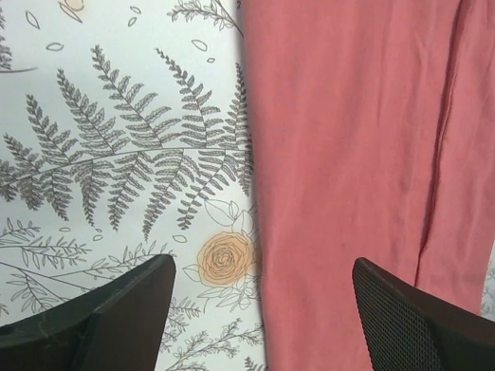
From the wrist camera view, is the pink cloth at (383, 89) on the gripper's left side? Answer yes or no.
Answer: No
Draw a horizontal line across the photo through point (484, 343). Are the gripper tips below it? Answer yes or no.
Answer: No.
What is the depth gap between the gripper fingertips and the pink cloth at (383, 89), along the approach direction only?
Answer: 14.9 cm more.
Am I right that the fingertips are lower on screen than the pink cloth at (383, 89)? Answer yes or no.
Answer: Yes.
